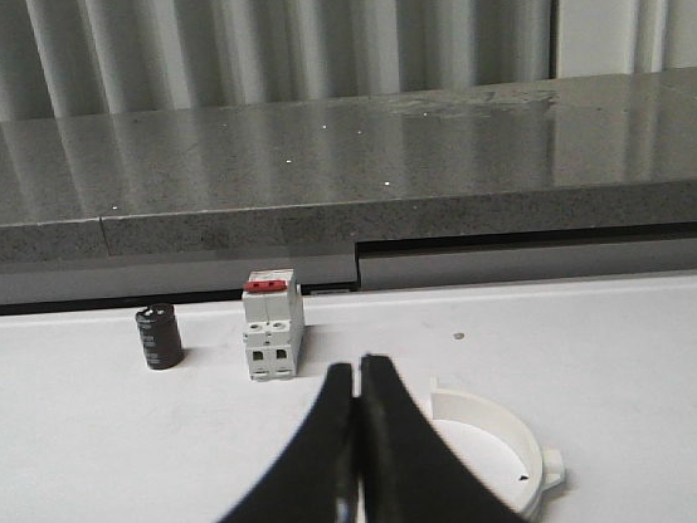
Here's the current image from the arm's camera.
Say the depth of pixel (454,218).
A) 0.275 m B) 0.193 m C) 0.391 m D) 0.557 m
Answer: D) 0.557 m
Report the point-to-point distance between pixel (454,218) and pixel (243,10).
A) 0.351 m B) 0.177 m C) 0.697 m D) 0.089 m
Answer: C) 0.697 m
How far off is pixel (652,203) from whoever took this picture?
A) 0.541 m B) 0.258 m
Answer: A) 0.541 m
